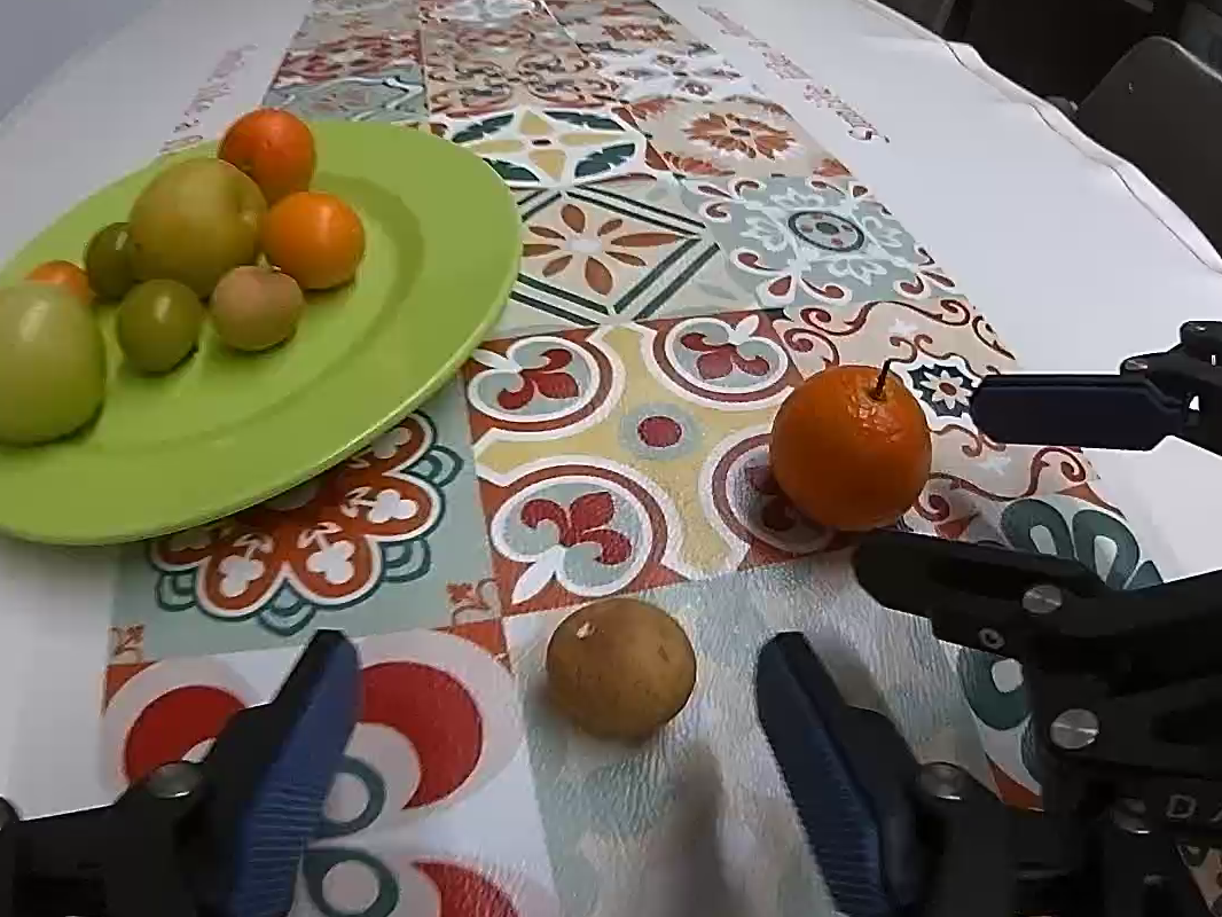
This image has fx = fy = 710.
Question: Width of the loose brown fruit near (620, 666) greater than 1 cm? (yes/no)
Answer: yes

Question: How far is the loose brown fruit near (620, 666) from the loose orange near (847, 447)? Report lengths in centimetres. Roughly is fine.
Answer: approx. 7 cm

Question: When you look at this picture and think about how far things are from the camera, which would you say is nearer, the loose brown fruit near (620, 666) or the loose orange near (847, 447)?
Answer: the loose brown fruit

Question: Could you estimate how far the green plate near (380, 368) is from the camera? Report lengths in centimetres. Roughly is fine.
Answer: approx. 18 cm

